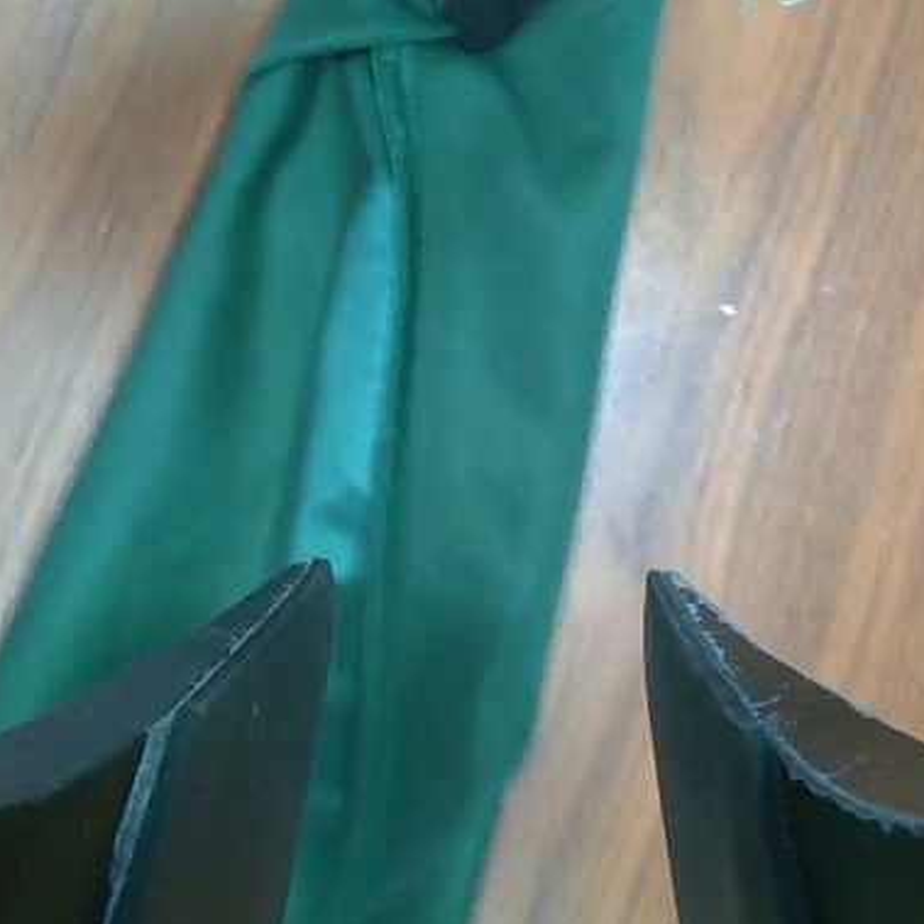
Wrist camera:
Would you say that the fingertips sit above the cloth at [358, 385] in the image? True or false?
False.
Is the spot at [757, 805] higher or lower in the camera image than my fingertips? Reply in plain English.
The spot at [757, 805] is lower in the camera image.
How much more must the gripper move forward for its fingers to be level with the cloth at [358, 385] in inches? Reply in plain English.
Around 2.6 inches forward.
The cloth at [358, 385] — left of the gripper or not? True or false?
true
